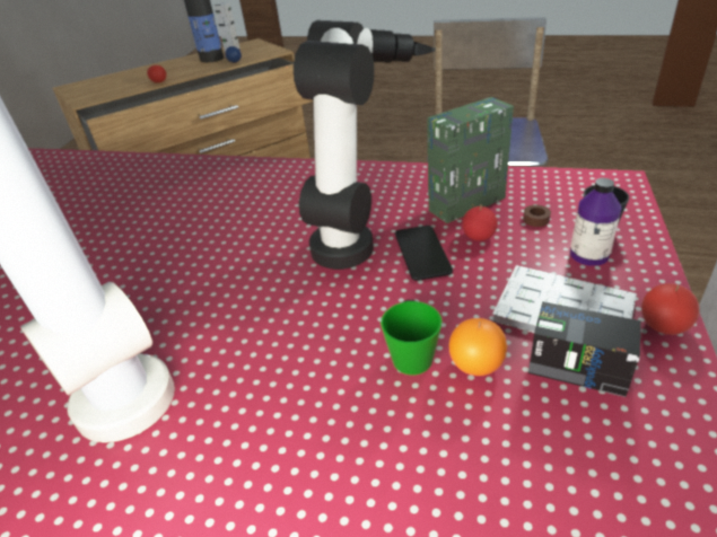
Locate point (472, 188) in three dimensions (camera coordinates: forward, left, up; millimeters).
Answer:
(1059, -231, 161)

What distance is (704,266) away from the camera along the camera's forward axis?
6.630ft

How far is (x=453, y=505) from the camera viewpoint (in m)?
0.61

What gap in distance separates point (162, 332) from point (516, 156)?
1.45 meters

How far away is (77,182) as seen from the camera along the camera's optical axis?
1362 millimetres

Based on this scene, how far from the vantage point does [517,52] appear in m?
2.01

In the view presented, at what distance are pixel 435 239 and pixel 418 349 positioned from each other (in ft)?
1.13

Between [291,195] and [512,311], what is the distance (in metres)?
0.60

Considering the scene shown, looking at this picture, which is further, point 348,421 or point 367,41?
point 367,41

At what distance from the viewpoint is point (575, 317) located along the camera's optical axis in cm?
71.3

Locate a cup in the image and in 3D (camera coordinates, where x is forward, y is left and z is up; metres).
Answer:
[411,328], at (0.797, -0.081, -0.091)

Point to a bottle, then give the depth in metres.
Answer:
(595, 225), 0.873 metres

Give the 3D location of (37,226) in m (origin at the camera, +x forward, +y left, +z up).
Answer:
(0.586, 0.336, 0.045)

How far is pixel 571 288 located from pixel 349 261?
0.39 meters

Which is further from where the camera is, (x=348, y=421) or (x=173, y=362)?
(x=173, y=362)

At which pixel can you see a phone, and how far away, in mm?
[422,253], 986 mm

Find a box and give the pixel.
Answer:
(468, 157)

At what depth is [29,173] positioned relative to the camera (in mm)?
574

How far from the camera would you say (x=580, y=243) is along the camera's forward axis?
35.86 inches

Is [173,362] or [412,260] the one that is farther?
[412,260]

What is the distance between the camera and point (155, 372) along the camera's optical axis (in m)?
0.78
